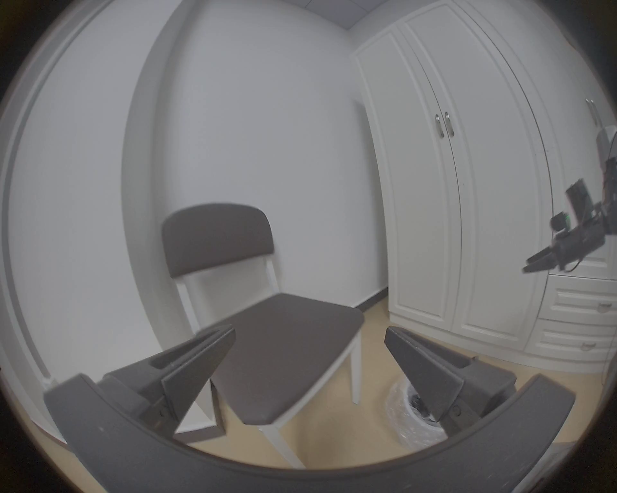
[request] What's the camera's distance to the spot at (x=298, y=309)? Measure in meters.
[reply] 0.498 m.
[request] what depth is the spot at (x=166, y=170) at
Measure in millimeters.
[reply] 490 mm.
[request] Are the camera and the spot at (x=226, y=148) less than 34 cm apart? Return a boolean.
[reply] False
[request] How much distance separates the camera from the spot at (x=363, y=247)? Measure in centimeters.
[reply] 110.4 cm.
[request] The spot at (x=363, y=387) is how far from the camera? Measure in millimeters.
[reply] 562 mm.
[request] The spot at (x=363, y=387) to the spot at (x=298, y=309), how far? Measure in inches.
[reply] 19.2 in.
